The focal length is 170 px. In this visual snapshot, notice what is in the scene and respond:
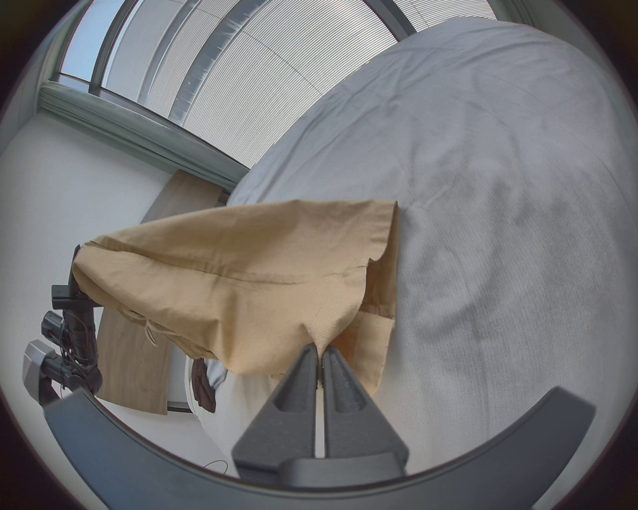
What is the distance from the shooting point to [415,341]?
130mm

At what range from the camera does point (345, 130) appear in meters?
0.352

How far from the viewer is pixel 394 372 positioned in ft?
0.431

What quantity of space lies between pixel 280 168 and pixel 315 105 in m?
0.458

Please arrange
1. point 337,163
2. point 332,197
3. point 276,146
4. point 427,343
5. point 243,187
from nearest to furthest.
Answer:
1. point 427,343
2. point 332,197
3. point 337,163
4. point 276,146
5. point 243,187

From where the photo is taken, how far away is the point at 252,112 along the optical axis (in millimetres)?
853

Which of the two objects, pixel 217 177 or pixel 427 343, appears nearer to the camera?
pixel 427 343

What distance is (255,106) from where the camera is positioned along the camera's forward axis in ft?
2.702

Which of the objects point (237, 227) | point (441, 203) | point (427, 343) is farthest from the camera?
point (237, 227)

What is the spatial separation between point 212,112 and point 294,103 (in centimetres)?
54.3

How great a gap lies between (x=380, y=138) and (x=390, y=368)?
332mm

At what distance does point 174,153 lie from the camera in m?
0.858

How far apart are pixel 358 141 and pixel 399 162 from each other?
5.34 inches

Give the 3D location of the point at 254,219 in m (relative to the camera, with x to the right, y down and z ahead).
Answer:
(-0.072, -0.041, 0.186)

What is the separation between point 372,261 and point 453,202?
104 mm

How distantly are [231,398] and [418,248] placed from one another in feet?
1.552

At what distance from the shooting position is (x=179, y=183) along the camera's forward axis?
0.976 metres

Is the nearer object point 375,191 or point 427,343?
point 427,343

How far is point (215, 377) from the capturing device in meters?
0.355

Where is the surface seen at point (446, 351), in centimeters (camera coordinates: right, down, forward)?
(10.5, 7.8, 10.9)

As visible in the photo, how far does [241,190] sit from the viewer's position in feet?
3.238

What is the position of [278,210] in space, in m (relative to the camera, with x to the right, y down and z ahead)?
(-0.045, -0.051, 0.191)

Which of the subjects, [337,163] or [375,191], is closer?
[375,191]
